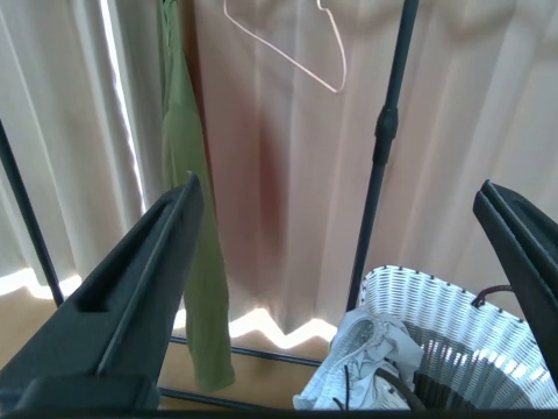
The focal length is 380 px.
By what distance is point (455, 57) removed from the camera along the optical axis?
0.722m

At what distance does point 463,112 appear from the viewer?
784 millimetres

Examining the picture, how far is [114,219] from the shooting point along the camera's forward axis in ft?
3.433

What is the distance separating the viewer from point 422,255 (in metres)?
1.032

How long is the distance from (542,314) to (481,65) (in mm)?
760

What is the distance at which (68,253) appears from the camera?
1.186 meters

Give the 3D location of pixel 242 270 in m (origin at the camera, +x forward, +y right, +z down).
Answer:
(1.134, -0.104, 0.181)

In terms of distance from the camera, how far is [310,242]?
1.047 metres

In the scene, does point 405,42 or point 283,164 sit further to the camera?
point 283,164

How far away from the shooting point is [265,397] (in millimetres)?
1029

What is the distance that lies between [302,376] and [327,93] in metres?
0.777

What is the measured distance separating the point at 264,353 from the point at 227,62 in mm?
806

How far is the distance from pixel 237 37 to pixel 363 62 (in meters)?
0.250

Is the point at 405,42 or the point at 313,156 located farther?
the point at 313,156

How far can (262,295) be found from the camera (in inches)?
46.94

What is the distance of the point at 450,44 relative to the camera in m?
0.709

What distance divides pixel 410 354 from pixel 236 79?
62.5 centimetres

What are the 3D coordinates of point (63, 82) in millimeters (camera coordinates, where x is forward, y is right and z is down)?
(813, -437, -260)

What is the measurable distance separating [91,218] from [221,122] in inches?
18.64

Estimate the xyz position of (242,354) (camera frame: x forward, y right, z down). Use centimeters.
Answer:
(113.3, -10.5, 42.9)
